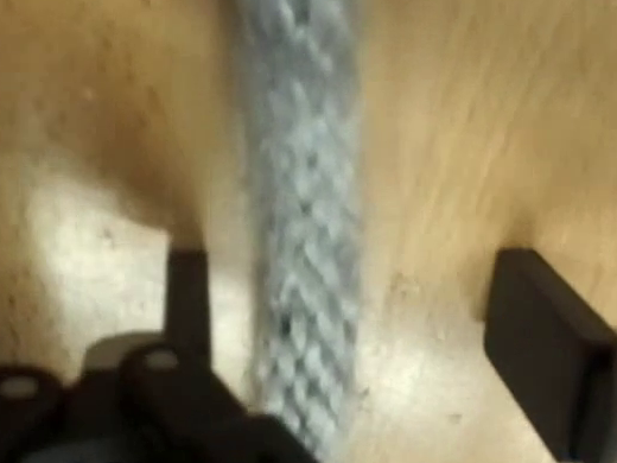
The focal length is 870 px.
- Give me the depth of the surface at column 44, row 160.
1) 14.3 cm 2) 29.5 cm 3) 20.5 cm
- 1
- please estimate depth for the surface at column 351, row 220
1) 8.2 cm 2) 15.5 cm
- 2
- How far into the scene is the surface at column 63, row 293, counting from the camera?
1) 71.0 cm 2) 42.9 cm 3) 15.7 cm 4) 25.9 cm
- 3
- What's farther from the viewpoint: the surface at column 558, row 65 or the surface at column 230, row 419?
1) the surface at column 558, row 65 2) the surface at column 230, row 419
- 1
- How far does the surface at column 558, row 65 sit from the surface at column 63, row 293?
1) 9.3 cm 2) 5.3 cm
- 1
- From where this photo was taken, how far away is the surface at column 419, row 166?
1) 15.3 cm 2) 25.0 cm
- 1
